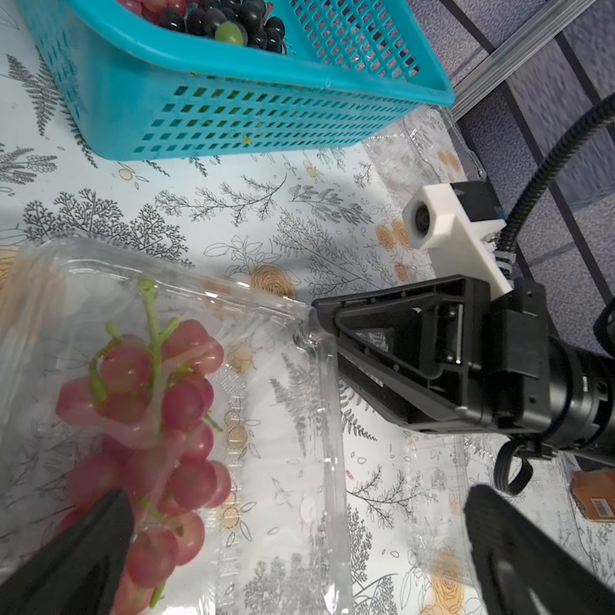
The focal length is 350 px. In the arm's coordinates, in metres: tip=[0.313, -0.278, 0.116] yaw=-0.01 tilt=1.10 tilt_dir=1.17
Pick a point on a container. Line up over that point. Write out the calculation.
Container: pixel (276, 543)
Spot straight below the gripper: (195, 504)
Error right in the image ~ 0.061 m
Error up in the image ~ -0.017 m
Image right, in the arm's axes = (cos(yaw), sin(yaw)) = (cos(-0.01), sin(-0.01)) = (1.000, -0.010)
Image up, in the arm's axes = (-sin(yaw), cos(yaw)) = (0.010, 1.000)
Move = error right * image right + error up * image up = 0.061 * (1.000, -0.010) + (-0.017) * (0.010, 1.000) = (0.061, -0.018) m
Goal = tip + move = (0.313, -0.278) + (0.061, -0.018) = (0.374, -0.296) m
Distance to move = sqrt(0.061**2 + (-0.018)**2) = 0.064 m
Lined up already (within 0.02 m)? 0.064 >= 0.02, so no
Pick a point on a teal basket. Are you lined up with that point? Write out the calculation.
Teal basket: pixel (163, 95)
Spot straight below the gripper: (195, 504)
Error right in the image ~ -0.055 m
Error up in the image ~ 0.154 m
Image right, in the arm's axes = (cos(yaw), sin(yaw)) = (cos(-0.01), sin(-0.01)) = (1.000, -0.010)
Image up, in the arm's axes = (-sin(yaw), cos(yaw)) = (0.010, 1.000)
Move = error right * image right + error up * image up = -0.055 * (1.000, -0.010) + 0.154 * (0.010, 1.000) = (-0.053, 0.155) m
Goal = tip + move = (0.313, -0.278) + (-0.053, 0.155) = (0.260, -0.123) m
Distance to move = sqrt((-0.053)**2 + 0.155**2) = 0.164 m
Lined up (within 0.02 m)? 0.164 >= 0.02, so no
